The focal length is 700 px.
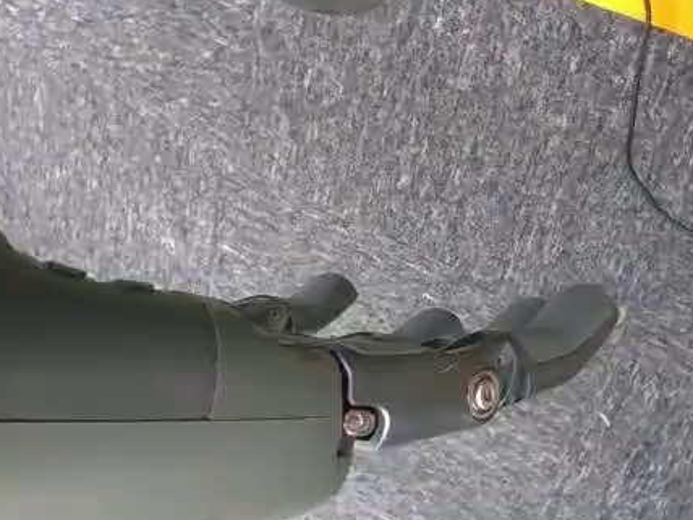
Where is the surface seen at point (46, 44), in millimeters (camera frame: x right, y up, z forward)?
(-405, 294, 981)

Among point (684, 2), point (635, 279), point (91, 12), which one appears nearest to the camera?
point (684, 2)

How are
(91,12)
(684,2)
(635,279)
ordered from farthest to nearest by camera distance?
(91,12)
(635,279)
(684,2)

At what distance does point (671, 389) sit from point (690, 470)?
100 millimetres

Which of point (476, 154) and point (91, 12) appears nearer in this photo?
point (476, 154)

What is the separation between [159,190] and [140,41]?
199 mm

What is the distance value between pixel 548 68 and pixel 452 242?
0.22 metres

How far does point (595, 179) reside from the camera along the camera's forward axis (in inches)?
25.67

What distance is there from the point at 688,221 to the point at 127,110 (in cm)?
70.9

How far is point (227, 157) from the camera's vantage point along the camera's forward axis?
2.922ft

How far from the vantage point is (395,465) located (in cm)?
96.0

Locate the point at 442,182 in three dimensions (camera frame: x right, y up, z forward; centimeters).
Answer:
(10.4, 8.3, 74.1)

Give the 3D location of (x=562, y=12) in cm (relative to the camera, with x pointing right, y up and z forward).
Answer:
(19.5, 22.4, 60.4)

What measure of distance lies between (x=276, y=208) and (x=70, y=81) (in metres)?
0.36

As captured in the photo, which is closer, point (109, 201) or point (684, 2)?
point (684, 2)

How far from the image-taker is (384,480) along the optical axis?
0.98 meters

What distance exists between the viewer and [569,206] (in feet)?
2.22

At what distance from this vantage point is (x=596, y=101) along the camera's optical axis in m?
0.62

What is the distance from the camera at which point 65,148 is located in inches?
41.20

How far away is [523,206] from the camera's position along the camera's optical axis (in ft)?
2.31

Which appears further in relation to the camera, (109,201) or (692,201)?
(109,201)

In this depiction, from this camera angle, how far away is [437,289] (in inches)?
31.62

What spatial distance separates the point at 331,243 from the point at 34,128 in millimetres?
514
